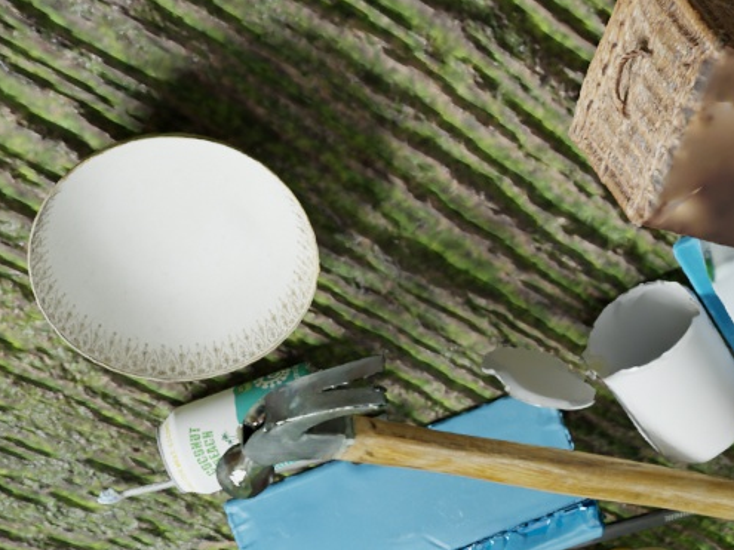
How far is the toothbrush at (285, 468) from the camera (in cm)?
85.0
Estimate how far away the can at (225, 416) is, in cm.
81.0
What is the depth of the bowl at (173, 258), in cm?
70.6
